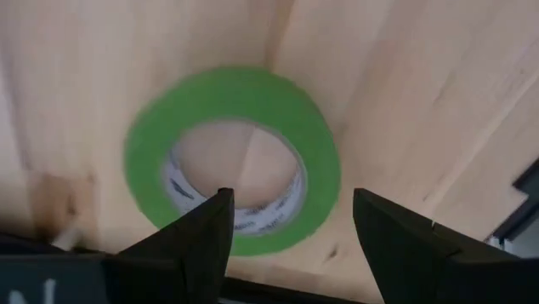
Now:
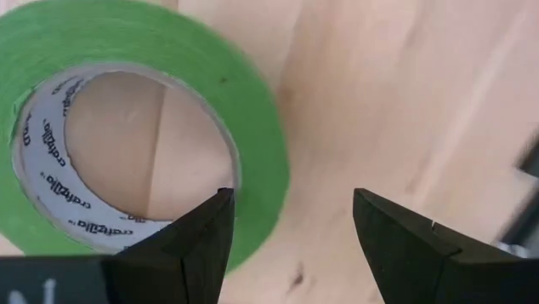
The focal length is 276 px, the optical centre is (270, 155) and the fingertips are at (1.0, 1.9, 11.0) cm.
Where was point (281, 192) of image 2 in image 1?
[335, 192]
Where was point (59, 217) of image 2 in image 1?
[178, 206]
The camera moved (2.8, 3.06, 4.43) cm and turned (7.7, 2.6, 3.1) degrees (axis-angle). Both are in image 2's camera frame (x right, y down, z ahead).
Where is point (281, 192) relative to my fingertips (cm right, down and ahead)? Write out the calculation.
In image 1: (335, 192)
Lens distortion: small
With the camera's turn undone = (335, 192) rotated by (-7.7, -2.6, -3.1) degrees = (326, 227)
Shift in x = 326 - 281 = 45 px
Pixels from centre = 326 - 270 = 56 px
Depth = (focal length * move right - pixels from centre * move ahead) / shift = (276 * 2.8 - 56 * 4.43) / 45 = (772.8 - 248.08) / 45 = 524.72 / 45 = 11.7 cm
Right of the camera = (x - centre x) * depth / focal length = (281 - 270) * 11.7 / 276 = 0.5 cm
Down from the camera = (y - centre y) * depth / focal length = (192 - 155) * 11.7 / 276 = 1.6 cm
Offset = (right, down, depth) - fingertips = (0.5, 1.6, 11.7) - (1.0, 1.9, 11.0) = (-0.5, -0.3, 0.7) cm
Between the fingers? maybe
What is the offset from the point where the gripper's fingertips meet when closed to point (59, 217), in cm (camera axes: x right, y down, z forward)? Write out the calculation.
In image 1: (178, 206)
Lens distortion: small
With the camera's turn undone = (178, 206) rotated by (-7.7, -2.6, -3.1) degrees = (164, 252)
Shift in x = 164 - 59 = 105 px
Pixels from centre = 164 - 270 = -106 px
Depth = (focal length * move right - pixels from centre * move ahead) / shift = (276 * 2.8 - (-106) * 4.43) / 105 = (772.8 - (-469.58)) / 105 = 1242.38 / 105 = 11.8 cm
Right of the camera ≈ -9.2 cm
Down from the camera ≈ 2.7 cm
Offset = (right, down, depth) - fingertips = (-9.2, 2.7, 11.8) - (1.0, 1.9, 11.0) = (-10.2, 0.8, 0.8) cm
Between the fingers? no
